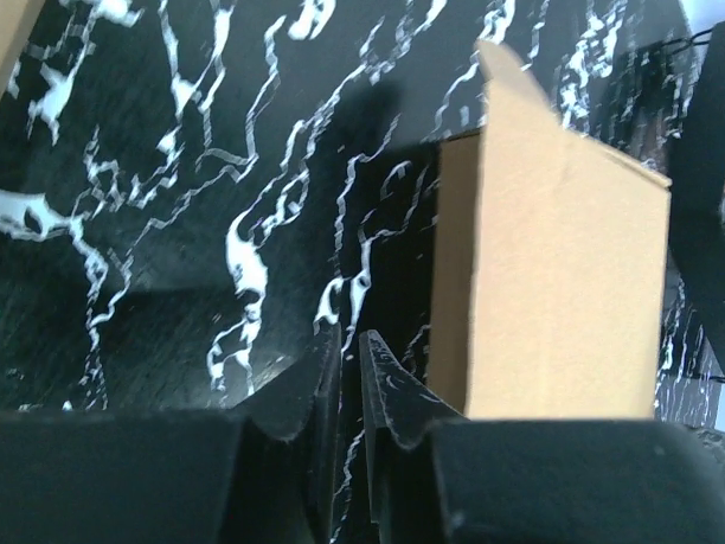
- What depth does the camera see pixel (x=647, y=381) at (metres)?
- Approximately 0.327 m.
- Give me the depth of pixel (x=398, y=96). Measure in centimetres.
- Approximately 24.5 cm.
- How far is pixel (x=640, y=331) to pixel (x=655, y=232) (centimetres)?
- Approximately 7.0 cm.
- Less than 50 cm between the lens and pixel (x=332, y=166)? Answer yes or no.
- Yes.
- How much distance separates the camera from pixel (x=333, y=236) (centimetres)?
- Approximately 22.0 cm.
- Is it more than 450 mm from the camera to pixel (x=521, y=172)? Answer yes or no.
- No.
